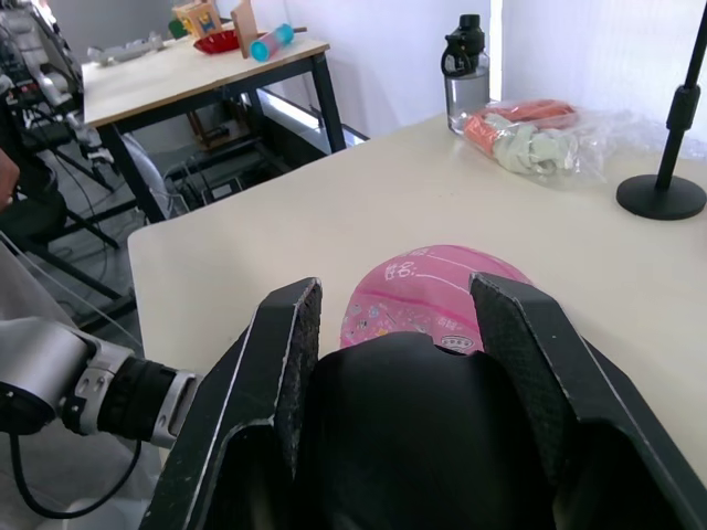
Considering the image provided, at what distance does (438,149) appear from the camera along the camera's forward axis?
818 millimetres

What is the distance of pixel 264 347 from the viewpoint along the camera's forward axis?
68mm

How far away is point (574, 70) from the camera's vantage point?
78.8 centimetres

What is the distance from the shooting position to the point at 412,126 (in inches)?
36.44

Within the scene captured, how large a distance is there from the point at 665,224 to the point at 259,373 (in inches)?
25.05

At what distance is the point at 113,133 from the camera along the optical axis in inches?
51.34

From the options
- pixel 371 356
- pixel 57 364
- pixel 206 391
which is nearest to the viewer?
pixel 206 391

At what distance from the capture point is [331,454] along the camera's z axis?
0.218 feet

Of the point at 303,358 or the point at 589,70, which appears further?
the point at 589,70

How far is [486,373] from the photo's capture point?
0.257 feet

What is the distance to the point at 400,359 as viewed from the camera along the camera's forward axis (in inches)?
3.15

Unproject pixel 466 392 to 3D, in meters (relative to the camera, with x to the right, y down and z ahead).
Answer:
(0.019, 0.022, 0.073)

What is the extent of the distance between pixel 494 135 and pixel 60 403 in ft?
2.20

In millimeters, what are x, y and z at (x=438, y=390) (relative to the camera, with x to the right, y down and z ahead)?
(14, 21, 73)

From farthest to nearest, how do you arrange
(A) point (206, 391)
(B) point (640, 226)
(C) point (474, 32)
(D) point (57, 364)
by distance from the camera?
(C) point (474, 32), (B) point (640, 226), (D) point (57, 364), (A) point (206, 391)

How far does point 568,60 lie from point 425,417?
2.997 ft

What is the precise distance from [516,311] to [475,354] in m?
0.01

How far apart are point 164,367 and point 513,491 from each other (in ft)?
1.13

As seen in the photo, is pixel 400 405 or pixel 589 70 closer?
pixel 400 405

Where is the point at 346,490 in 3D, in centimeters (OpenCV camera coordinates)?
(-0.1, 3.3, 6.2)

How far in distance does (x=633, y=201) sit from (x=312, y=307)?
62.8cm

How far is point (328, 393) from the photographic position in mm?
76

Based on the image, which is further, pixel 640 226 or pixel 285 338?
pixel 640 226
